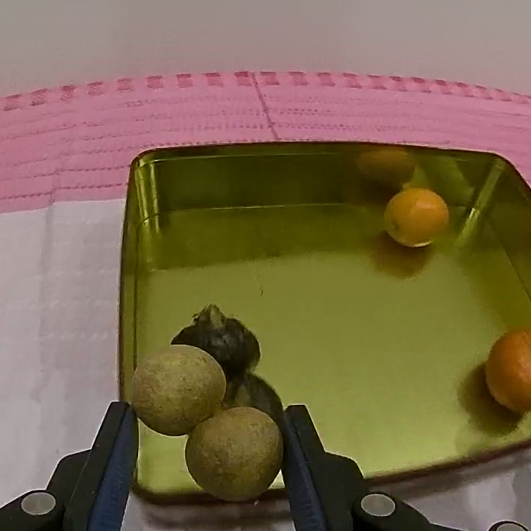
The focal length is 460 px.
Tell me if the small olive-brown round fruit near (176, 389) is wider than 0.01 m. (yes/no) Yes.
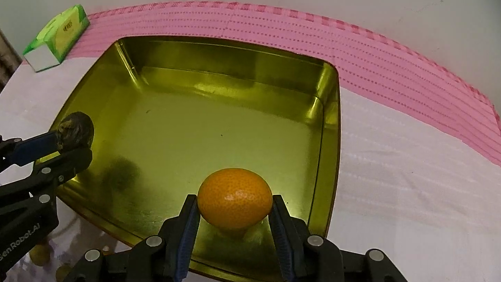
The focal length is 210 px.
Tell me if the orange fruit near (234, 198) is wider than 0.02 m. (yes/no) Yes.
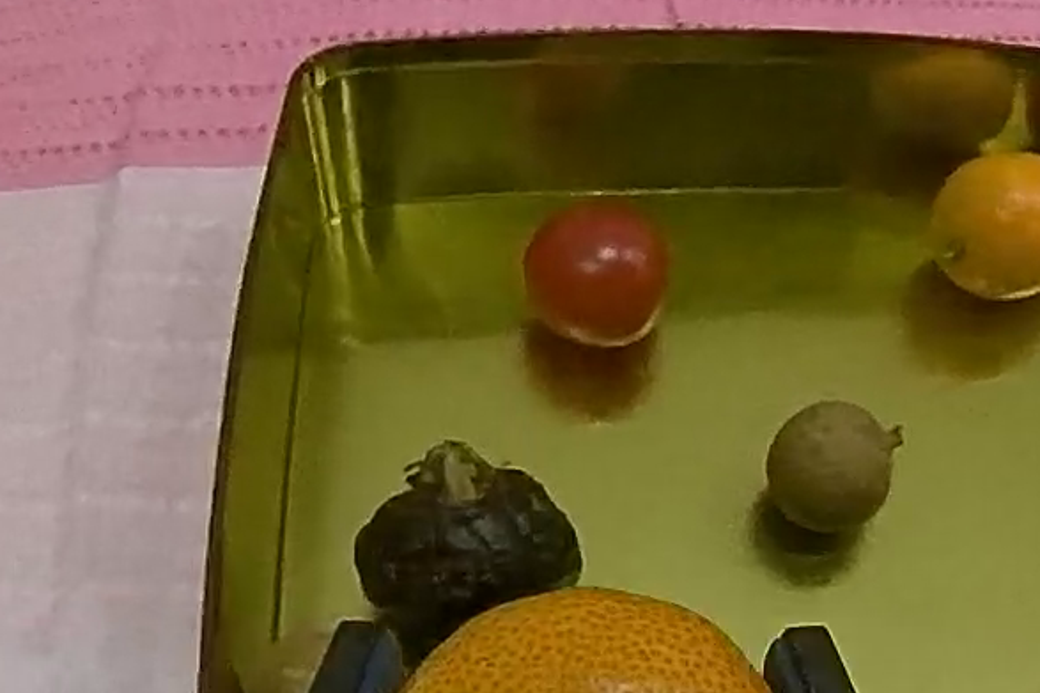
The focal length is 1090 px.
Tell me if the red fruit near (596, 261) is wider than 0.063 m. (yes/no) No.
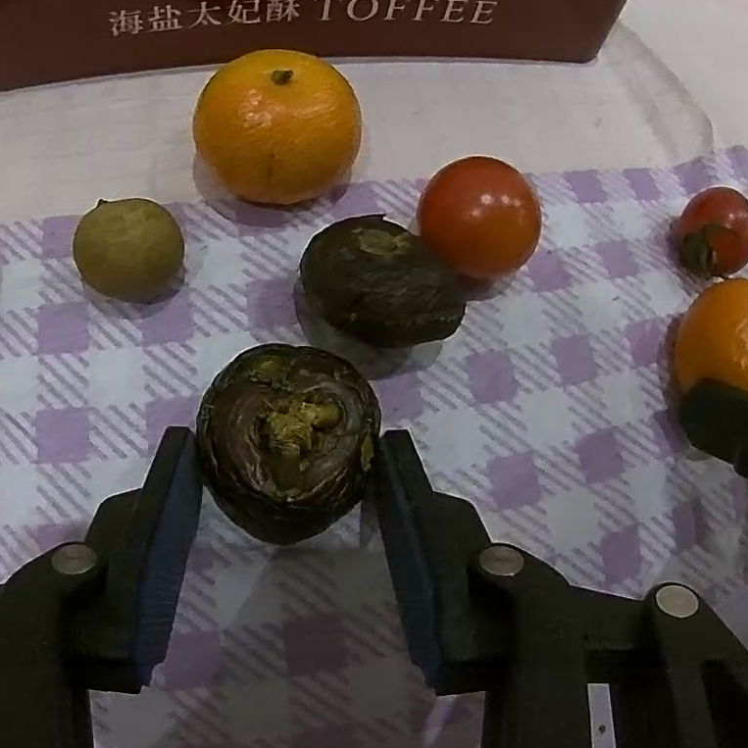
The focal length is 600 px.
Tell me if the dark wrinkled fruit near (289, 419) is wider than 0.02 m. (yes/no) Yes.
